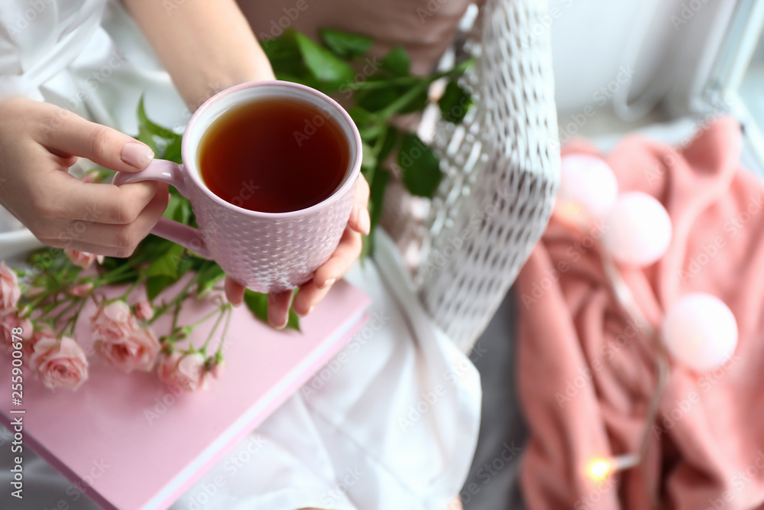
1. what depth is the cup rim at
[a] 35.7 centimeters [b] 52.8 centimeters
[a]
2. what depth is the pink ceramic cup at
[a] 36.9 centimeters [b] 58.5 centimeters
[a]
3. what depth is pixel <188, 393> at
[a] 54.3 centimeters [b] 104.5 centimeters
[a]
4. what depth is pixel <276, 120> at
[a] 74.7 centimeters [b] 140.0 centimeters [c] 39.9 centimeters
[c]
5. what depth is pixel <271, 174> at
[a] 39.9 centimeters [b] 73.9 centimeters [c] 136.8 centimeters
[a]
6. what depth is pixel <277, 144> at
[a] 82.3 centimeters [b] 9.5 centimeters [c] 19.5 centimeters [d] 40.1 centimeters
[d]
